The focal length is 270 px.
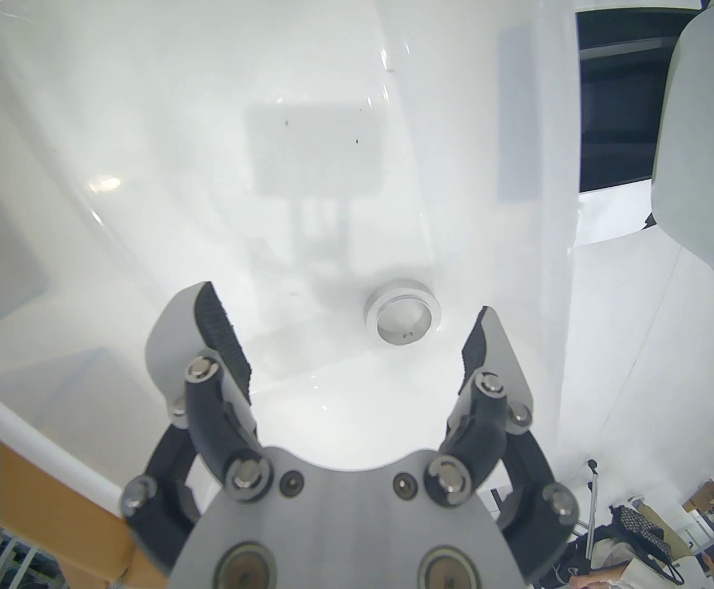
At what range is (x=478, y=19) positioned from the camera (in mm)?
110

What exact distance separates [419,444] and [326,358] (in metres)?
0.152

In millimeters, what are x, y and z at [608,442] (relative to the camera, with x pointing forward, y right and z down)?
(1639, 1747, 970)

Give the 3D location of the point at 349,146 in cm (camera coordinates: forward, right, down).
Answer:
(13.4, 0.1, -7.7)

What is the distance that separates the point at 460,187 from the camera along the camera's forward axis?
147 mm

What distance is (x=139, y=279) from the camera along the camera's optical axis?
0.161m

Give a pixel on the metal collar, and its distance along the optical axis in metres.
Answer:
[402, 293], 0.164 metres

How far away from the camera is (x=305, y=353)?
199 millimetres

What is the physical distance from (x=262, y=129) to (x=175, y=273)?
0.324 feet

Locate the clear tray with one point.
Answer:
(166, 166)

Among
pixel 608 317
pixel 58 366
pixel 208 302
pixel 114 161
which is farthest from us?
pixel 608 317

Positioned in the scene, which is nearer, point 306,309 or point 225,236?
point 225,236

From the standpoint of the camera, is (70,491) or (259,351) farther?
(70,491)

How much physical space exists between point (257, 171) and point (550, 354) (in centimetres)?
25.9

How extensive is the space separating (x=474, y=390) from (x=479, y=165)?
121 mm

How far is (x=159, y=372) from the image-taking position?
0.087 m

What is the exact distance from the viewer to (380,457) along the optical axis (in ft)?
0.903

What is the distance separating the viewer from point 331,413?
0.771 ft

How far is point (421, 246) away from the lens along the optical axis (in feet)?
0.534
